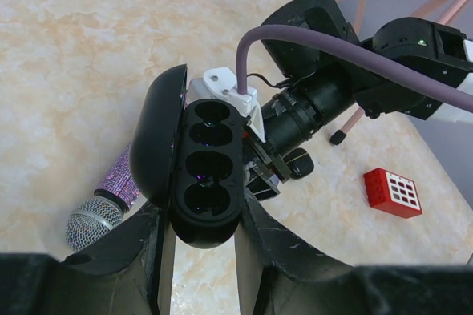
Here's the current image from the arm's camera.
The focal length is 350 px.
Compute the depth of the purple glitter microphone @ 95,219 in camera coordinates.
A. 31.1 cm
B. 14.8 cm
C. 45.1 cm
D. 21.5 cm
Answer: A.
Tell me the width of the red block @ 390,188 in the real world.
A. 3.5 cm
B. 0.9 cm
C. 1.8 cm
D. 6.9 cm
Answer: D.
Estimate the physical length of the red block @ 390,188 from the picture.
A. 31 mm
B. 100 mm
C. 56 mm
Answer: B.
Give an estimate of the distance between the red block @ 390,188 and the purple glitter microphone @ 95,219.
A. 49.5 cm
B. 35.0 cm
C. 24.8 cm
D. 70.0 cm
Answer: A.
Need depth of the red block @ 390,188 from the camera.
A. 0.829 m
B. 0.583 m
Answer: B.
